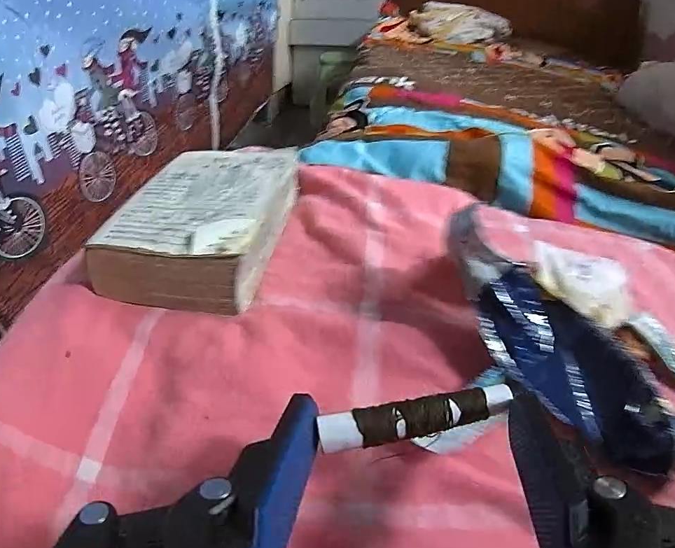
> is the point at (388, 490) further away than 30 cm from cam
No
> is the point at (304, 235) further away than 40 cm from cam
No
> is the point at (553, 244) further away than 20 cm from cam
Yes
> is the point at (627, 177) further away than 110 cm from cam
No
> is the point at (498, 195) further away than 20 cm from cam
Yes
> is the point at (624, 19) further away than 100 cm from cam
Yes
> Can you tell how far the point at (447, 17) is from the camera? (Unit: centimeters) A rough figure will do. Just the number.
178
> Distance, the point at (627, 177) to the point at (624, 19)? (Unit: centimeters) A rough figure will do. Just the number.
209
